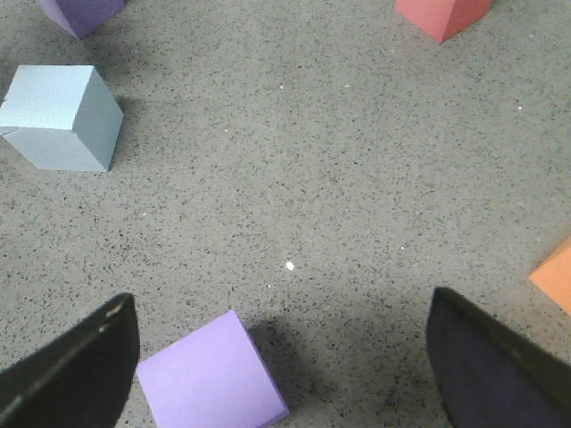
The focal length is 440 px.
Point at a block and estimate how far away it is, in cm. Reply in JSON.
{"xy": [60, 113], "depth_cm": 31.7}
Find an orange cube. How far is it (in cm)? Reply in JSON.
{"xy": [551, 276], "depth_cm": 28.7}
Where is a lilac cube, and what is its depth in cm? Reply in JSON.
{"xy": [78, 17], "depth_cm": 42.2}
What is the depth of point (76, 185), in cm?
36.2
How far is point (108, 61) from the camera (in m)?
0.423
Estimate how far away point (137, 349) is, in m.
0.115
